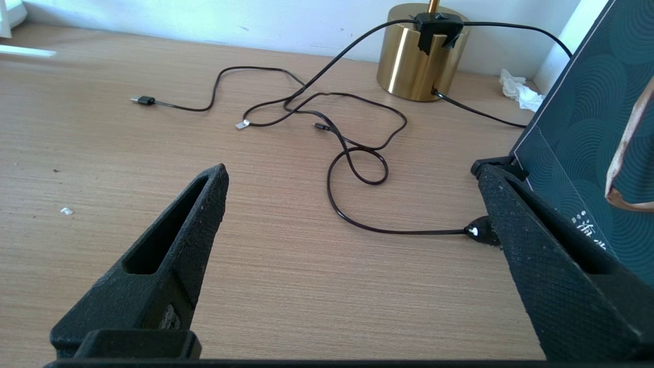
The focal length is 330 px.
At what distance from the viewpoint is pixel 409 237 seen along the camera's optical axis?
0.34m

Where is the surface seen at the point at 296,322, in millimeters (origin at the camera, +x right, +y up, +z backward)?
(-27, -111, -267)

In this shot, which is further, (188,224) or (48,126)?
(48,126)

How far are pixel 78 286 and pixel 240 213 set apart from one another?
0.477 ft

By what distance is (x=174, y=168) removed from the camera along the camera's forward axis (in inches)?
14.39

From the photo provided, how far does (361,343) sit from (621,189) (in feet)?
0.78

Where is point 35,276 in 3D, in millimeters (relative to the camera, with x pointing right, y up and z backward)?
(-244, -75, -270)

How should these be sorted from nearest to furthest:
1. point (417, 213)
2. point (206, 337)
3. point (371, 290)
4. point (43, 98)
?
point (206, 337) → point (371, 290) → point (417, 213) → point (43, 98)

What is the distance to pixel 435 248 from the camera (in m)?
0.33

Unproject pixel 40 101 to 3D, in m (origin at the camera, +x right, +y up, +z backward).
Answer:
(-0.372, 0.108, -0.418)

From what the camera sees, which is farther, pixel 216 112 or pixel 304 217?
pixel 216 112

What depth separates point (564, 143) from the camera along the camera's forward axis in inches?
13.33

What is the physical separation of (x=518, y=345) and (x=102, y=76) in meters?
0.60

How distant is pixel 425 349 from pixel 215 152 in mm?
300

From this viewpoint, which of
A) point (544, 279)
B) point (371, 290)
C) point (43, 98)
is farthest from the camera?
point (43, 98)

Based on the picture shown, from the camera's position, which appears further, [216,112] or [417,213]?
[216,112]

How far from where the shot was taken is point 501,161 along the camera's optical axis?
40.0 cm

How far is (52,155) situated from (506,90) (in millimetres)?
624

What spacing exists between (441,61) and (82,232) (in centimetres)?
46.3

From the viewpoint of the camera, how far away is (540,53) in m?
0.54

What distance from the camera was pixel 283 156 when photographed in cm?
39.5

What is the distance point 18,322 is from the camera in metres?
0.24

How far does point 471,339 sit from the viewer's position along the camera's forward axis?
0.892 ft
